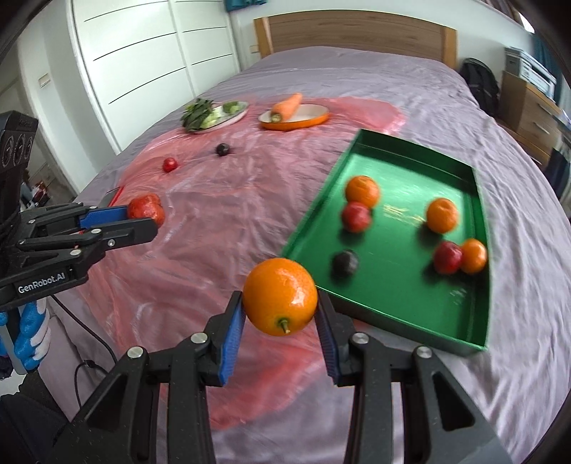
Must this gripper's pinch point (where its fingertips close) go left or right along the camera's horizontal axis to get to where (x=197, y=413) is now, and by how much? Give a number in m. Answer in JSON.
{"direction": "left", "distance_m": 0.023}

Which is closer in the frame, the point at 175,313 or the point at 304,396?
the point at 304,396

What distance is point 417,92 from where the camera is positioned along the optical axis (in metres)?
0.603

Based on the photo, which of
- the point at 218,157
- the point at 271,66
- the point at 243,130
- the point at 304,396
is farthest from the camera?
the point at 271,66

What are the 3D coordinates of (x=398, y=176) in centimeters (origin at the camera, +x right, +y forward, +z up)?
(18.1, 28.8, 9.5)

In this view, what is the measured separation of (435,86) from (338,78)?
0.535 meters

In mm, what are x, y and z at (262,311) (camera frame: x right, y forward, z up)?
(-8, 99, -34)

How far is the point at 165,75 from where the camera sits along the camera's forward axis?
950 millimetres

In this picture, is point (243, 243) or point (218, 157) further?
point (218, 157)

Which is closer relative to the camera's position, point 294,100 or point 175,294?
point 175,294

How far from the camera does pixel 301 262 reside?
0.740 feet

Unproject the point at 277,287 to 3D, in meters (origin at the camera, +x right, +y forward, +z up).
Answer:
(-0.001, 0.100, -0.022)

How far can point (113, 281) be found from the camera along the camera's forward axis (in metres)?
0.247

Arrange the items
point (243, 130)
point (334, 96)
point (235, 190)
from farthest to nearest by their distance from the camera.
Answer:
point (334, 96) > point (243, 130) > point (235, 190)

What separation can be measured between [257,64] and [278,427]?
169.0 centimetres

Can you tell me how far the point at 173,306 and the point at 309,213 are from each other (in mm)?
178

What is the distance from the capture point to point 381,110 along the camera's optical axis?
1.202ft

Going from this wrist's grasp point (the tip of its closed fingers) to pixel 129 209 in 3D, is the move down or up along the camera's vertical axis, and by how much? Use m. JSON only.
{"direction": "up", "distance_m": 0.060}

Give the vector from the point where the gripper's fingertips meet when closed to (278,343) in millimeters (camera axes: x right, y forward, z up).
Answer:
(-2, 37, -49)

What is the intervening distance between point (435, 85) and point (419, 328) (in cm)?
122.9

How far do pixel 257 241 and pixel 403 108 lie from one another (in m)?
0.594

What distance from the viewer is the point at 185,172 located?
1.279 feet

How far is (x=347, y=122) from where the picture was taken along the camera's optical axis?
413 millimetres

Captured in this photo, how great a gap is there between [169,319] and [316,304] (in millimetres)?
174

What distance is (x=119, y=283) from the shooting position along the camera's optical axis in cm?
24.1

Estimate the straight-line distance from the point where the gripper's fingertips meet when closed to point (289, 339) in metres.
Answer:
0.060

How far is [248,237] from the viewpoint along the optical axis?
0.828ft
